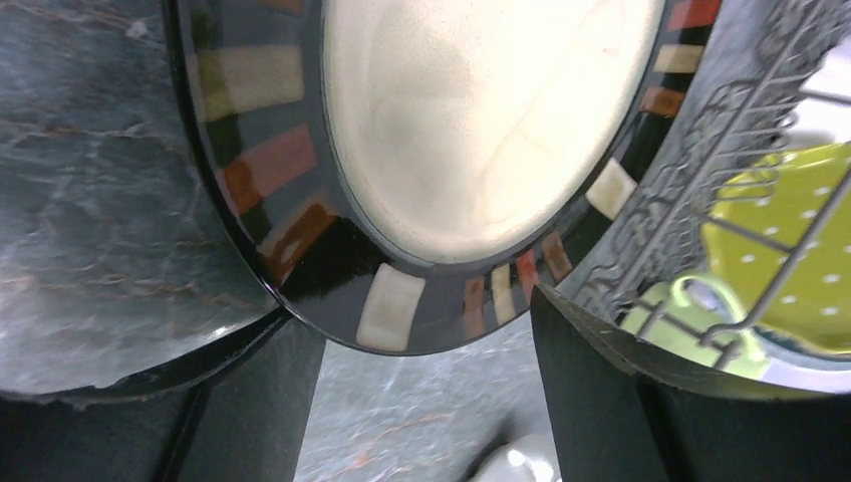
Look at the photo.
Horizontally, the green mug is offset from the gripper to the right.
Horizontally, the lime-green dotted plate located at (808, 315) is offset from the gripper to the right.
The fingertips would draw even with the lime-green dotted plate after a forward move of 4.2 in.
